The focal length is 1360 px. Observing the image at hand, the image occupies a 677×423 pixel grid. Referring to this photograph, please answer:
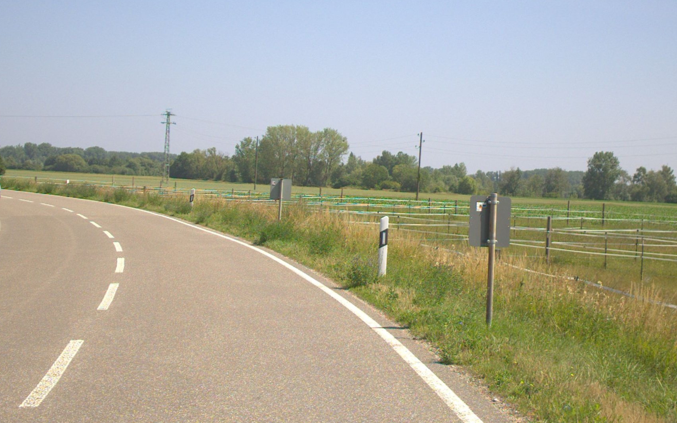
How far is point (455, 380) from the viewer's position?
10195 millimetres

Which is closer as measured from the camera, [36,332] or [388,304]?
[36,332]

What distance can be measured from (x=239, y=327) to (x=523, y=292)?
5500mm

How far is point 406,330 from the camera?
13527 millimetres

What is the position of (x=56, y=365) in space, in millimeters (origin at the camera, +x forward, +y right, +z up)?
(11052, -2298, -1242)

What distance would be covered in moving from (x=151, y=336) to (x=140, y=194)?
158 feet

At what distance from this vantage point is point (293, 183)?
105 ft

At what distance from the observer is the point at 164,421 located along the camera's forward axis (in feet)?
28.1

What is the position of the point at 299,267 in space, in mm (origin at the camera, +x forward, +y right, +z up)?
(22368, -636, -914)

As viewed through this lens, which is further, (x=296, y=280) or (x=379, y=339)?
(x=296, y=280)

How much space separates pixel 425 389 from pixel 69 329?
505 cm

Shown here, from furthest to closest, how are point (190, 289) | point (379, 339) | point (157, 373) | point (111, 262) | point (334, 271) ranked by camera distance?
point (111, 262), point (334, 271), point (190, 289), point (379, 339), point (157, 373)

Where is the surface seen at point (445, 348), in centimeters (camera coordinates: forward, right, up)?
(1217, 95, -122)

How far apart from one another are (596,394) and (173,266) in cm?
1397

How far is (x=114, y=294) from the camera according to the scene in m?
17.5

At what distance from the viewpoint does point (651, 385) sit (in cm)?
1031

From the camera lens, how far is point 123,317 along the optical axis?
14.7 m

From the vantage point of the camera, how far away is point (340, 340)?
1267 centimetres

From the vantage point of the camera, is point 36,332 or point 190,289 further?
point 190,289

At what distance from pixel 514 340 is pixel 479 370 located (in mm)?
1472

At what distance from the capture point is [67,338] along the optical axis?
42.0 ft

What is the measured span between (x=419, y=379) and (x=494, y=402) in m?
1.14

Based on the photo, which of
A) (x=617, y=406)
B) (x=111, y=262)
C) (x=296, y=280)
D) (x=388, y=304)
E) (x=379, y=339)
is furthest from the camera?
(x=111, y=262)
